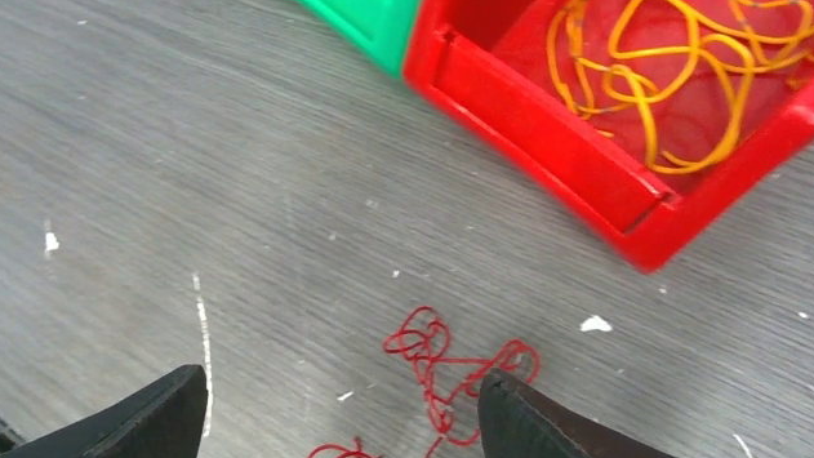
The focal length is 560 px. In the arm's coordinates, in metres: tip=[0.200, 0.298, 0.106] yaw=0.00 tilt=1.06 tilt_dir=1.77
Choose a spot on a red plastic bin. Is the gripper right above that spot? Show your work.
Red plastic bin: at (475, 63)
Where the gripper would land: (413, 386)
Error right in the image ≈ 0.036 m
Error up in the image ≈ 0.110 m
Image right, in the arm's axes = (cos(yaw), sin(yaw)) = (cos(0.00), sin(0.00)) = (1.000, 0.000)
Image up, in the arm's axes = (-sin(yaw), cos(yaw)) = (0.000, 1.000)
Move = error right × image right + error up × image up = 0.036 × (1.000, 0.000) + 0.110 × (0.000, 1.000) = (0.036, 0.110) m
Goal = tip + move = (0.200, 0.298) + (0.036, 0.110) = (0.236, 0.408) m
Length of the move = √(0.036² + 0.110²) = 0.116 m
Lined up (within 0.02 m)? 0.116 ≥ 0.02, so no
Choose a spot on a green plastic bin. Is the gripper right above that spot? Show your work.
Green plastic bin: at (373, 21)
Where the gripper would land: (413, 386)
Error right in the image ≈ -0.003 m
Error up in the image ≈ 0.139 m
Image right, in the arm's axes = (cos(yaw), sin(yaw)) = (cos(0.00), sin(0.00)) = (1.000, 0.000)
Image up, in the arm's axes = (-sin(yaw), cos(yaw)) = (0.000, 1.000)
Move = error right × image right + error up × image up = -0.003 × (1.000, 0.000) + 0.139 × (0.000, 1.000) = (-0.003, 0.139) m
Goal = tip + move = (0.200, 0.298) + (-0.003, 0.139) = (0.197, 0.437) m
Length of the move = √((-0.003)² + 0.139²) = 0.139 m
Lined up (within 0.02 m)? 0.139 ≥ 0.02, so no
